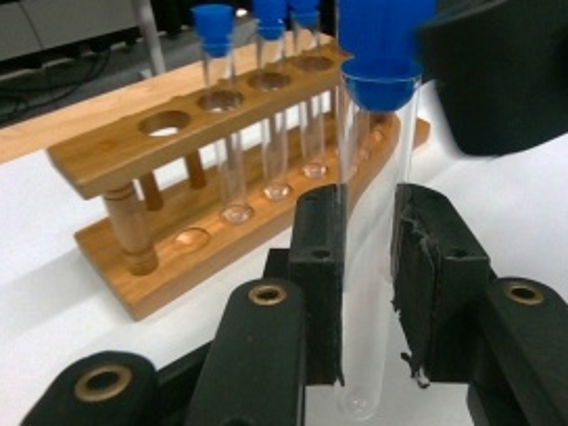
In image coordinates, must the blue cap at (214, 15) move up or down to reach the smooth pale wooden rack at (163, 243)?
down

Which horizontal direction should the smooth pale wooden rack at (163, 243) be moved so that it is in the centre of the image, not off to one side?
right

Can you tell me if the blue cap at (214, 15) is too wide for a gripper that opens to 3.4 cm? True or false?
false

